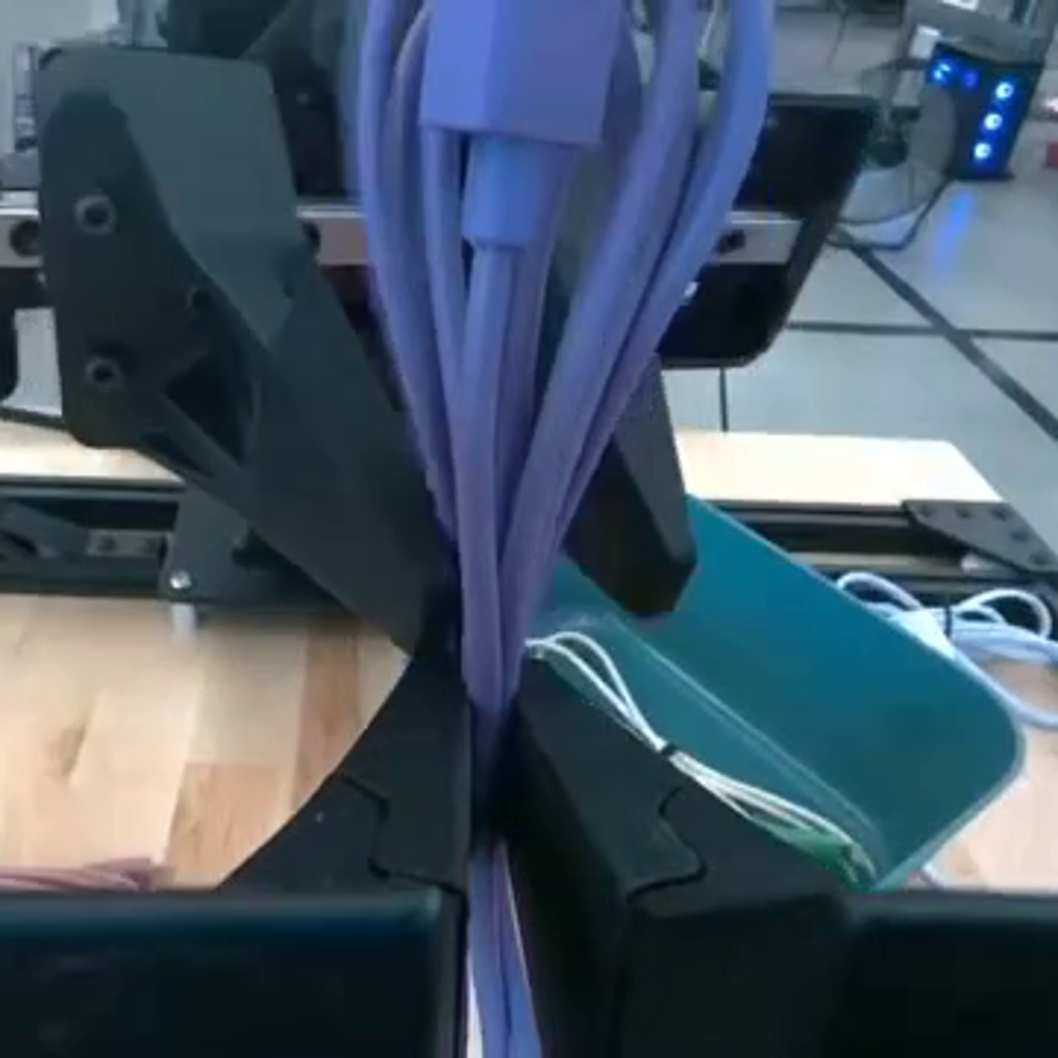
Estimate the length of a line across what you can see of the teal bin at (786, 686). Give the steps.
Real span ≈ 8.6 cm
Edge pixels: (719, 768), (840, 594)
Apparent span = √((840 − 719)² + (768 − 594)²) = 212 px
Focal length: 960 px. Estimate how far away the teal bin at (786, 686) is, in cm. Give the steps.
Depth = focal length × real span ÷ apparent span = 960 × 8.6 ÷ 212 = 38.9 cm
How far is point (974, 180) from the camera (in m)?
4.26
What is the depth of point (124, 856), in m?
0.35
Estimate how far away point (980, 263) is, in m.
3.50
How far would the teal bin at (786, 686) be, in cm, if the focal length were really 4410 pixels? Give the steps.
Depth = focal length × real span ÷ apparent span = 4410 × 8.6 ÷ 212 = 178.9 cm
